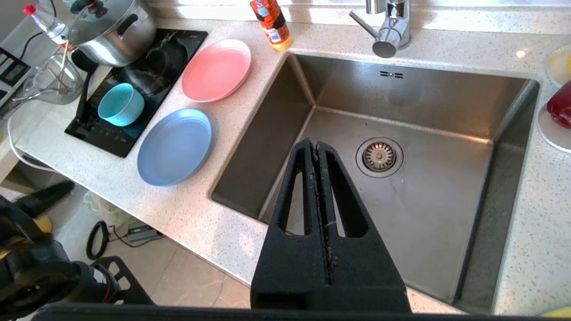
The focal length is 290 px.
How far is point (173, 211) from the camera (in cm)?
59.6
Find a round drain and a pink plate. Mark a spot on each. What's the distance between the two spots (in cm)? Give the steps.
Round drain: pixel (379, 153), depth ≈ 71.6 cm
Pink plate: pixel (215, 74), depth ≈ 74.8 cm
Offset in the image plane ≈ 46.5 cm
Depth offset = 74.8 - 71.6 = 3.2 cm
Total distance = √(offset in the image plane² + depth offset²) = √(46.5² + 3.2²) = 46.6 cm
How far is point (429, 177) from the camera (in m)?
0.65
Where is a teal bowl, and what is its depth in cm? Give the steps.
Location: (122, 104)
Opposite edges: (107, 121), (136, 90)
Apparent span = √((136 - 107)² + (121 - 90)²) = 42 px
Actual span ≈ 10.6 cm
Depth = focal length · actual span / apparent span = 290 · 10.6 / 42 = 73.2 cm
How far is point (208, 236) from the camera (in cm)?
54.2
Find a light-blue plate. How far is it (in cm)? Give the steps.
Location: (175, 146)
Opposite edges: (143, 180), (206, 117)
Apparent span = √((206 - 143)² + (180 - 117)²) = 89 px
Actual span ≈ 19.7 cm
Depth = focal length · actual span / apparent span = 290 · 19.7 / 89 = 64.2 cm
